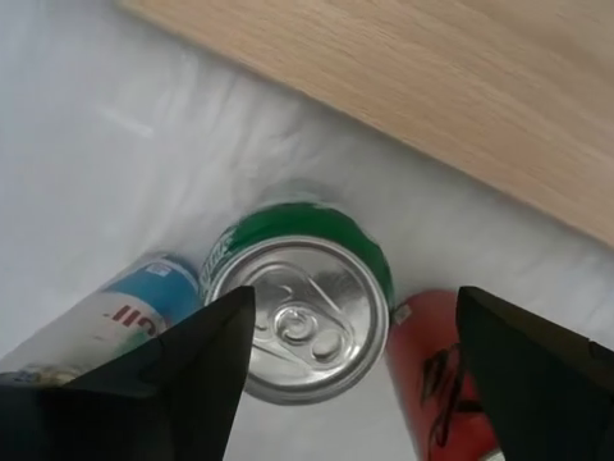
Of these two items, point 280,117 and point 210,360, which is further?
point 280,117

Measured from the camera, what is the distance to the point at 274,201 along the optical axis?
0.240 metres

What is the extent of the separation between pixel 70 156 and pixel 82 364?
5.42 inches

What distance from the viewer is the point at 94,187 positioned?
238 mm

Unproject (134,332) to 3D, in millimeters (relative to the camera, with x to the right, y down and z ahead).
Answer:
(-70, 41, 167)

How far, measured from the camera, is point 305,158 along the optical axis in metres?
0.235

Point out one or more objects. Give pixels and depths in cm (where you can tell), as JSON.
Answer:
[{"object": "red can", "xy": [441, 386], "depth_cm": 16.5}, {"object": "green-sided can", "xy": [298, 314]}]

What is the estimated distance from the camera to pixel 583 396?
0.198 feet

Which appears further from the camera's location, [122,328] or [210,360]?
[122,328]

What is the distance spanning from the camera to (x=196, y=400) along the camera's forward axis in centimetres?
6.9

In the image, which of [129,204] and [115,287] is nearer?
[115,287]

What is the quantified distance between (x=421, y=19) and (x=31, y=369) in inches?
7.88

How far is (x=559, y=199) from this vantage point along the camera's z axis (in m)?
0.192

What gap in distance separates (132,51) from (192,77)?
0.035 metres

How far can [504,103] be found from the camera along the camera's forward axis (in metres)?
0.182

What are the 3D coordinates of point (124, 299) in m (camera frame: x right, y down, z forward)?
(-0.081, 0.031, 0.183)

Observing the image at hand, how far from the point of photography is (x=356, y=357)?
12.7 cm

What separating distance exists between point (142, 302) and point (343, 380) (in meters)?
0.104
